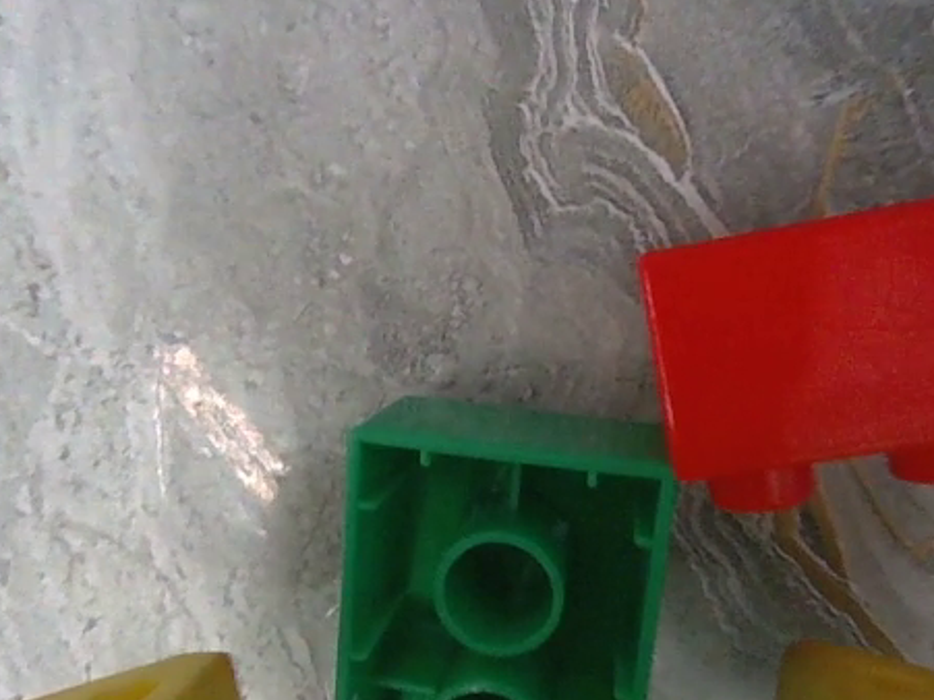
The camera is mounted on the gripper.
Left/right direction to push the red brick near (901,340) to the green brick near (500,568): left.
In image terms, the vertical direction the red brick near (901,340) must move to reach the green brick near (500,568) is down.
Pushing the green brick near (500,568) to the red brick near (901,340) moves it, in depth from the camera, closer
